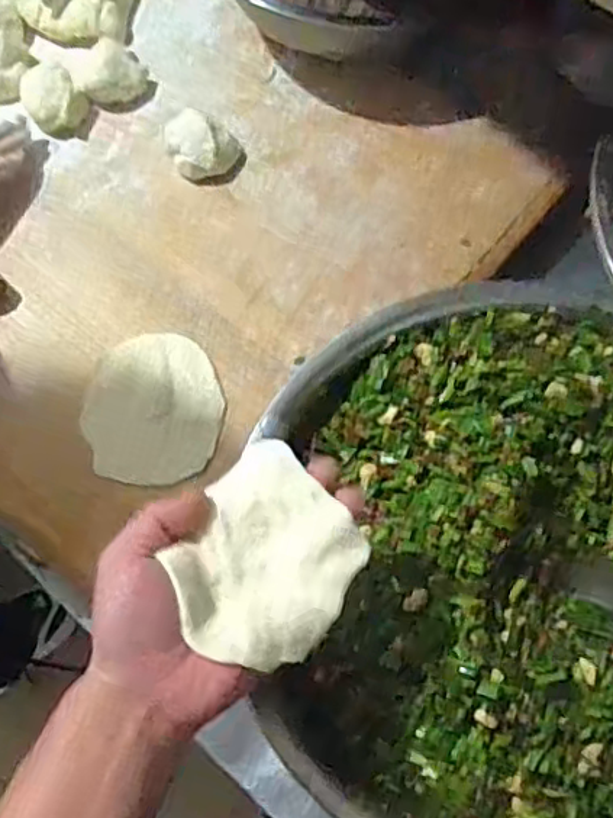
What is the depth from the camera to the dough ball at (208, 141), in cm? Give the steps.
Edges: (176, 114), (225, 178)
True size parallel to the image plane ≈ 7.1 cm
Size in pixels = √((225 - 176)² + (178 - 114)²) = 81 px
Focal length ≈ 810 px
Distance = focal length · true size / size in pixels = 810 · 7.1 / 81 = 71.0 cm
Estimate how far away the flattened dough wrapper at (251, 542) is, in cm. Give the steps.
Edges: (187, 644), (335, 496)
True size parallel to the image plane ≈ 11.1 cm
Size in pixels = √((335 - 187)² + (644 - 496)²) = 209 px
Distance = focal length · true size / size in pixels = 810 · 11.1 / 209 = 43.0 cm
